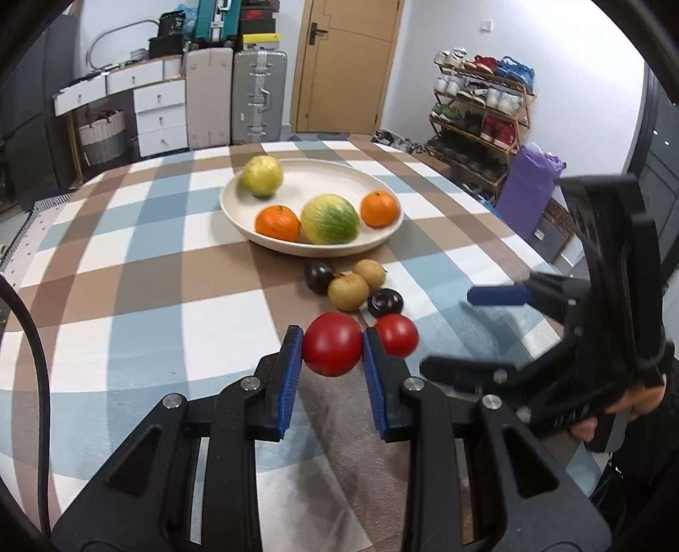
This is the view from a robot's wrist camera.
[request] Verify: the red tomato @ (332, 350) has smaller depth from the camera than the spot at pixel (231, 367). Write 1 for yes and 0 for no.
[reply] 1
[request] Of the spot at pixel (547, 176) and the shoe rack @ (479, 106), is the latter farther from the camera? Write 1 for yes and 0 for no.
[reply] 1
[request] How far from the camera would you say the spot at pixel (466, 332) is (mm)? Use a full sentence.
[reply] Along the camera's viewing axis, the spot at pixel (466, 332) is 216 millimetres out.
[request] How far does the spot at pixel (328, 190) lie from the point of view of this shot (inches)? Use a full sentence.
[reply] The camera sees the spot at pixel (328, 190) at a depth of 14.2 inches.
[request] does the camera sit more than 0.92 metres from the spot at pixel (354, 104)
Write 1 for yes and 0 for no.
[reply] 1
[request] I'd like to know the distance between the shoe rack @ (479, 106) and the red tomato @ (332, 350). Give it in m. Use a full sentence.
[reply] Going straight from the shoe rack @ (479, 106) to the red tomato @ (332, 350) covers 1.865 metres.
